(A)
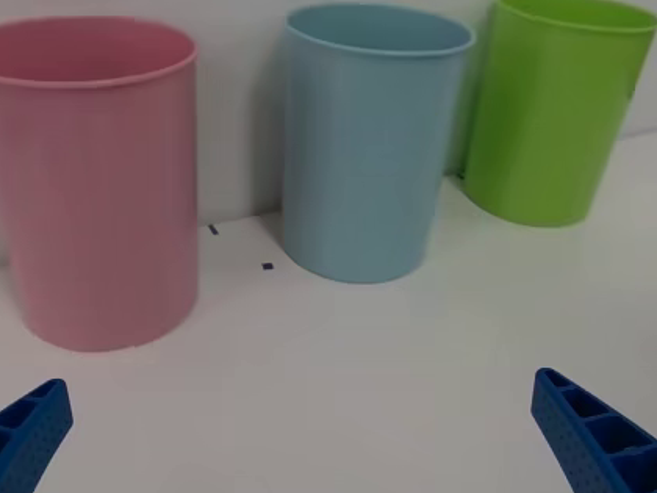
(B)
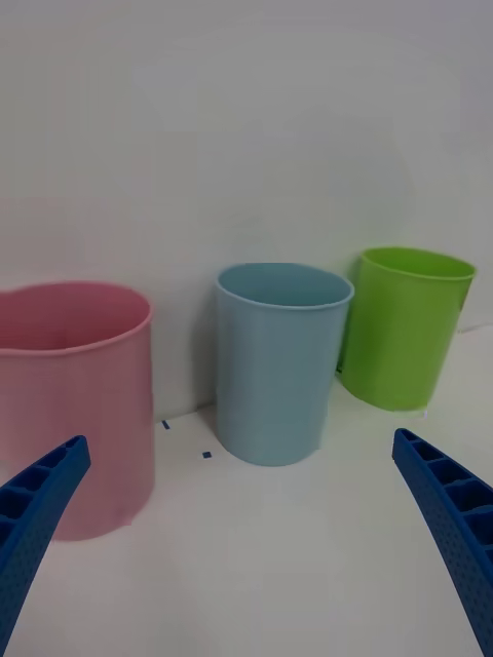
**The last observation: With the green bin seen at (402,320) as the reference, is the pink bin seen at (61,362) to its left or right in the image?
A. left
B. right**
A

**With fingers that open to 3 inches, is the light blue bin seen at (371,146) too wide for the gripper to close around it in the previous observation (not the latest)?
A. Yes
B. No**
A

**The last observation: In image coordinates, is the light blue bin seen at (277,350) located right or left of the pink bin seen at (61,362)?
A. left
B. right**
B

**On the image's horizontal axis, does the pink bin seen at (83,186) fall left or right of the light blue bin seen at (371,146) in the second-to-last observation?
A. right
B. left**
B

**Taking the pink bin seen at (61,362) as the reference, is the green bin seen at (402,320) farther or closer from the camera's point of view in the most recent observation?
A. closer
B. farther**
B

